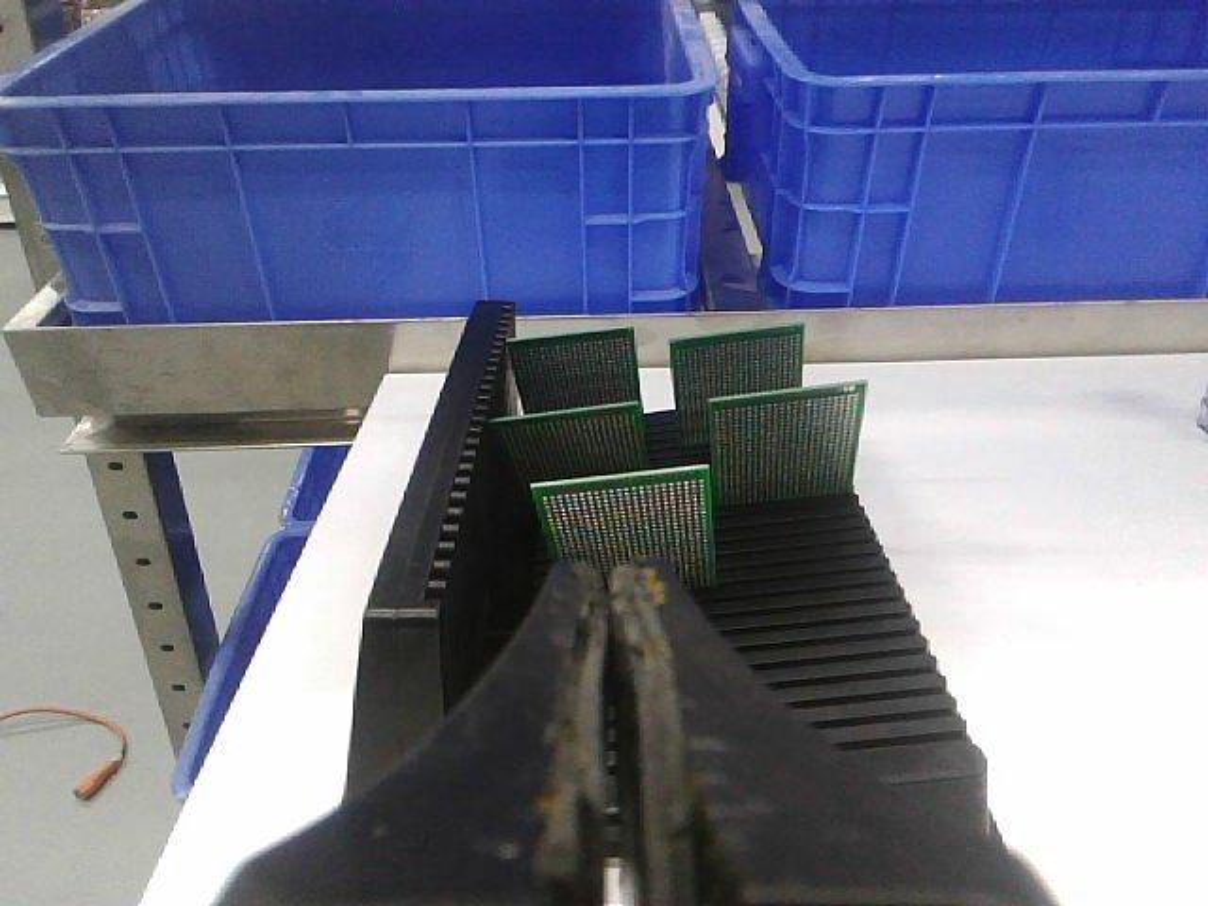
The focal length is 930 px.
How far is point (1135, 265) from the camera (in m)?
0.580
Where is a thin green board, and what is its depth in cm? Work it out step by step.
Pixel: (757, 359)
Opposite edges: (674, 393), (801, 378)
Size in pixels = sqrt((801 - 674)^2 + (393 - 378)^2) = 128 px
Actual size ≈ 5.7 cm
Depth = focal length * actual size / size in pixels = 930 * 5.7 / 128 = 41.4 cm
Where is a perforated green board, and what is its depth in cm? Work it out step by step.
Pixel: (614, 520)
Opposite edges: (546, 538), (711, 524)
Size in pixels = sqrt((711 - 546)^2 + (538 - 524)^2) = 166 px
Actual size ≈ 5.8 cm
Depth = focal length * actual size / size in pixels = 930 * 5.8 / 166 = 32.5 cm
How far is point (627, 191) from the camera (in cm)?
54.2
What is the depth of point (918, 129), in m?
0.527
